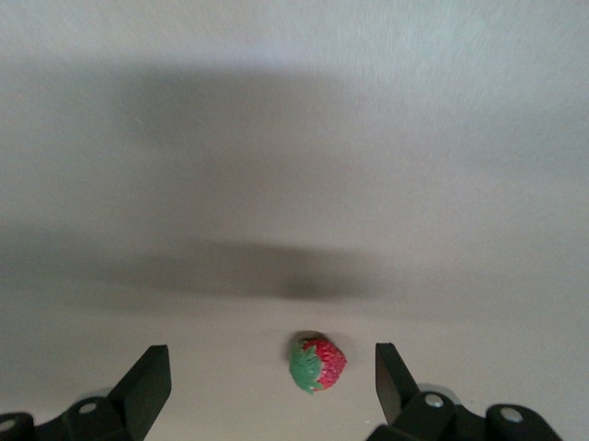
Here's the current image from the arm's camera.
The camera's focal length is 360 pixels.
**Question:** Guess how far pixel (345,16) is from the lens. Roughly is fine. Tell me briefly.
**Answer:** I'd estimate 16 cm.

**Question:** From the viewpoint of this shot, is pixel (177,25) under 7 cm away? True or false?
**Answer:** false

**Question:** Work out whether pixel (387,310) or pixel (45,379) is the more distant one. Tell me briefly.
**Answer:** Pixel (45,379) is the more distant one.

**Question:** what is distance of pixel (212,174) to the camera
Roughly is fine. Tell me briefly.
**Answer:** It's roughly 19 cm from the lens.

**Question:** what is distance of pixel (346,262) to the camera
Roughly is fine. Tell me briefly.
**Answer:** Roughly 21 cm from the viewpoint.

**Question:** Check: pixel (256,379) nearer than 40 cm to camera? True or false?
**Answer:** true

